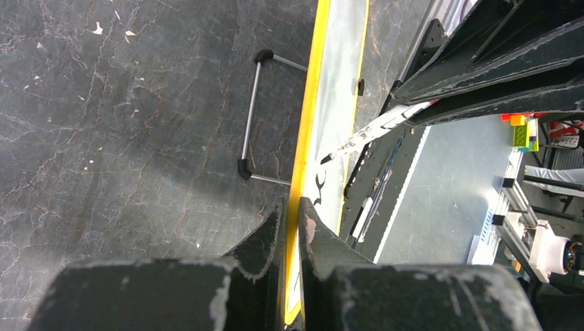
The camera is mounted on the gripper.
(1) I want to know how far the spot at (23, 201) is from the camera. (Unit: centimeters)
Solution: The z-distance from the camera to the spot at (23, 201) is 23.9 centimeters.
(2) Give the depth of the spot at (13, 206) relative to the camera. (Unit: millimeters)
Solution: In camera coordinates, the spot at (13, 206) has a depth of 236 millimeters.
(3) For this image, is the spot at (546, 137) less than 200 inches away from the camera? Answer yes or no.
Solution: yes
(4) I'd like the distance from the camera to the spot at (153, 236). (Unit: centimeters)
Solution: The camera is separated from the spot at (153, 236) by 29.7 centimeters.
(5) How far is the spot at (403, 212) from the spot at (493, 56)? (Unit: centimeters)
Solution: The distance separating the spot at (403, 212) and the spot at (493, 56) is roughly 43.2 centimeters.
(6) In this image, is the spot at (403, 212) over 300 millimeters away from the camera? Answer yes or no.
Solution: yes
